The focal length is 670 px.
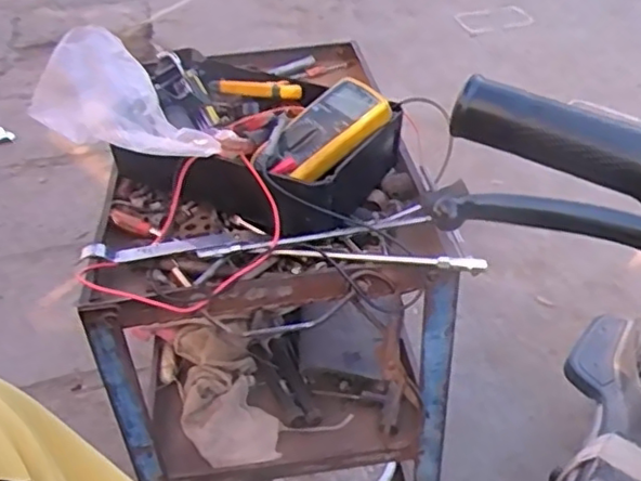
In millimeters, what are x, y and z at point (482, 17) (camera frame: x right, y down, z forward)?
(611, -839, 2527)

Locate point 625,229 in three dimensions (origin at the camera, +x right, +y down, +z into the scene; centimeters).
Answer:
(13.2, -0.5, 29.0)

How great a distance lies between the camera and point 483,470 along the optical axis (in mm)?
1283

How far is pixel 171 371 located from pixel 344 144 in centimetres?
45.2

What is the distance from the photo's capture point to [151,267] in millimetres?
736

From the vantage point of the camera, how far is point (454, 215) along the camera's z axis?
29.2 cm

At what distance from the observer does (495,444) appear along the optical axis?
1.35 metres

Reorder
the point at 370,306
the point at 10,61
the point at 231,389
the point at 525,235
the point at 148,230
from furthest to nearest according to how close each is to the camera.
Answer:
1. the point at 10,61
2. the point at 525,235
3. the point at 231,389
4. the point at 148,230
5. the point at 370,306

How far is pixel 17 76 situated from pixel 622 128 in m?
2.23

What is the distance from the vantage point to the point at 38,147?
6.339 feet

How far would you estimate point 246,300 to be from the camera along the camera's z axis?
2.262 feet

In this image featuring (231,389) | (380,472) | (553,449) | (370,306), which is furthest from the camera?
(553,449)

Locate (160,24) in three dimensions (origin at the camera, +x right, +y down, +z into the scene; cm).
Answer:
(-60.6, -82.0, 254.2)

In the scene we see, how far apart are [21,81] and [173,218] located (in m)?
1.67

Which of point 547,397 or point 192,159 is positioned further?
point 547,397

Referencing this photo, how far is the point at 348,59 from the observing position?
1192 mm

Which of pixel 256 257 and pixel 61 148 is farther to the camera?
pixel 61 148

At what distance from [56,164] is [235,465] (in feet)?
4.33

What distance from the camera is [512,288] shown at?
5.641ft

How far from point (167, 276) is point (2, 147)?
1.44 metres

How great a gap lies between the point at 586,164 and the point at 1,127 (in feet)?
6.46

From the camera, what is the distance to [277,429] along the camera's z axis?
0.93 m

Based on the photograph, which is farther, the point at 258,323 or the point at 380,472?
the point at 380,472
